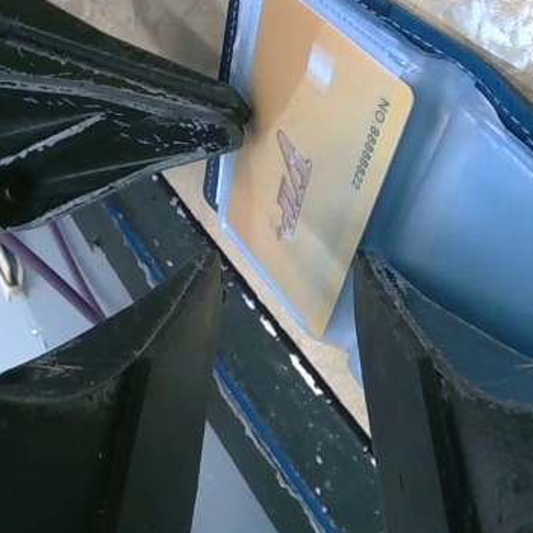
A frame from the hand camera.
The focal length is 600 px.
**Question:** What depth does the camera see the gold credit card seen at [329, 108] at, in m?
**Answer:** 0.14

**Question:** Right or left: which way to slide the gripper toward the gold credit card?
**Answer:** right

